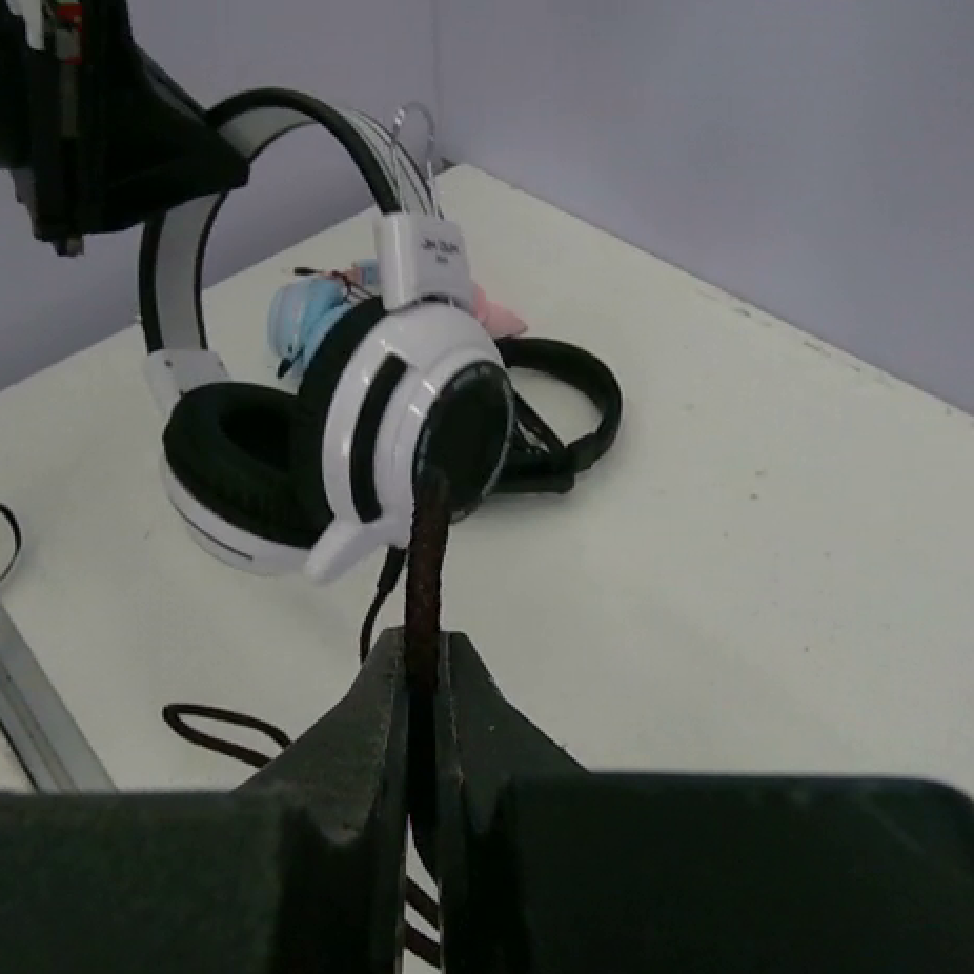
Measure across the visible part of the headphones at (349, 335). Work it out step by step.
Real span ≈ 15.9 cm
Edge pixels: (171, 499), (461, 233)
Apparent span = √((461 - 171)² + (499 - 233)²) = 394 px
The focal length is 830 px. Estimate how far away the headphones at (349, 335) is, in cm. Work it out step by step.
Distance = focal length · real span / apparent span = 830 · 15.9 / 394 = 33.5 cm
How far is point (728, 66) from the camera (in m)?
0.693
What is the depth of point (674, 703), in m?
0.534
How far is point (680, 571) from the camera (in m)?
0.601
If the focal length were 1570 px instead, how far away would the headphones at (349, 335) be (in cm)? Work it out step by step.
Distance = focal length · real span / apparent span = 1570 · 15.9 / 394 = 63.4 cm
